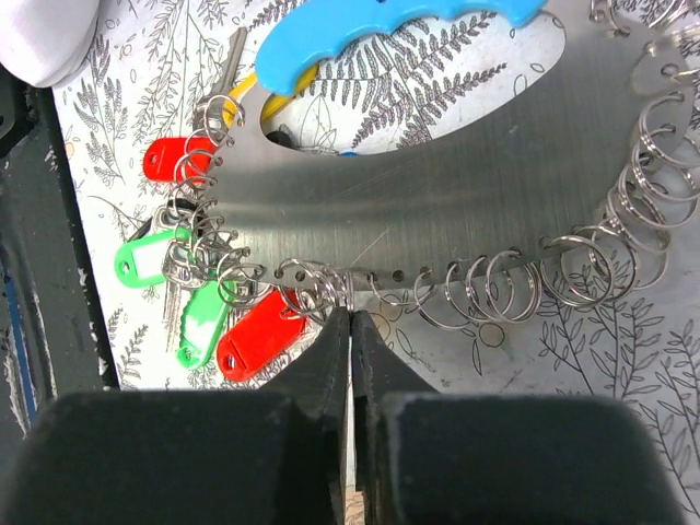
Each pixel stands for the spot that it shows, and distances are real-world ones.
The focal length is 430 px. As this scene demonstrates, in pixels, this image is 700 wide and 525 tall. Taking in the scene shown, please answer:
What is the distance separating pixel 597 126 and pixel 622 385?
0.258ft

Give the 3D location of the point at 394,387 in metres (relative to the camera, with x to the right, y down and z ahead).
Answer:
(0.008, 0.023, 0.081)

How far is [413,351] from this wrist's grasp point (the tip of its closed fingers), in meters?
0.025

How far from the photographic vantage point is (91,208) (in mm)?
229

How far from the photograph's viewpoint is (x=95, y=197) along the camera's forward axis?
22.8 cm

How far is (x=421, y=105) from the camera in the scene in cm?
15.7

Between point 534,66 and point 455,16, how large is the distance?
1.36 inches

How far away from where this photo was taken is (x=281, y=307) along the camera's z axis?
0.169m

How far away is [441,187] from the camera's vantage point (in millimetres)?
145

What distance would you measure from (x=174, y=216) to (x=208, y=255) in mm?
31

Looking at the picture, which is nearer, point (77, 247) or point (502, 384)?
point (502, 384)

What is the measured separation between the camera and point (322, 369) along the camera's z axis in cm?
9.1

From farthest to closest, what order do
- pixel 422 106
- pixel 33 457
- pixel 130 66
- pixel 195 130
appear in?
1. pixel 130 66
2. pixel 195 130
3. pixel 422 106
4. pixel 33 457

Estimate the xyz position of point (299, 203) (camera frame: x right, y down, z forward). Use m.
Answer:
(-0.021, -0.024, 0.165)

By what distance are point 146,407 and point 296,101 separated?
0.167 meters

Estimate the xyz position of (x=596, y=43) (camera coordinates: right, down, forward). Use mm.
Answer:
(76, -71, 133)

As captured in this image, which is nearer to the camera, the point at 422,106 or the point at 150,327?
the point at 422,106

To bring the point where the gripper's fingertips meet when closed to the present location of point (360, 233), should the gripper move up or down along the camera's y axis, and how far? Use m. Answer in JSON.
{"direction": "up", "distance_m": 0.031}

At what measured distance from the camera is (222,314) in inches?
7.28

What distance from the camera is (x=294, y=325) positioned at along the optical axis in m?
0.167

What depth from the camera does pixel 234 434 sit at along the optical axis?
3.2cm

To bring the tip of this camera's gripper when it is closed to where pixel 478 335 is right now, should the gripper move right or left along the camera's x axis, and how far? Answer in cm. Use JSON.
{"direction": "right", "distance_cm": 4.3}

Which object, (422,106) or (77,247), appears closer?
(422,106)

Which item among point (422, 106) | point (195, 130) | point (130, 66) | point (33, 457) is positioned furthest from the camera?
point (130, 66)

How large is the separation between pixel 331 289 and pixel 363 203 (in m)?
0.033

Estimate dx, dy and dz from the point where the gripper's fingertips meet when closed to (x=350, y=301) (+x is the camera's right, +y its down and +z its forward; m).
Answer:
(-0.001, -0.006, 0.006)

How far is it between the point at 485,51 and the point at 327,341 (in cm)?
11.5
